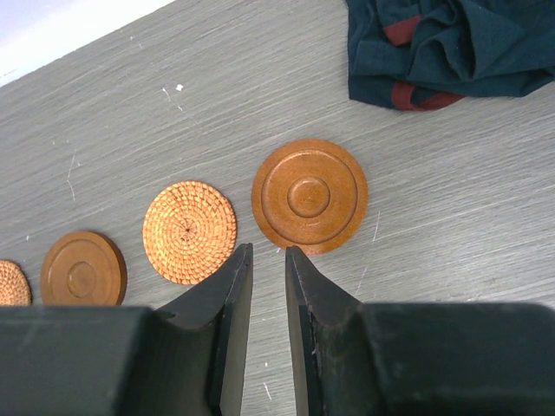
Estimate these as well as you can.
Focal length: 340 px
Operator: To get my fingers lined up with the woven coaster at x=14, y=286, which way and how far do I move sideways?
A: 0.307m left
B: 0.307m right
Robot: A
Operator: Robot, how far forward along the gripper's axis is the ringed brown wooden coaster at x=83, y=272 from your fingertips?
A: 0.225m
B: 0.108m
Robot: B
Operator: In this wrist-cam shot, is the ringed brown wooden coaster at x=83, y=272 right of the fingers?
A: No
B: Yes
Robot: A
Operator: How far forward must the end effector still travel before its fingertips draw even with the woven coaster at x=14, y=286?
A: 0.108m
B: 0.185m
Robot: A
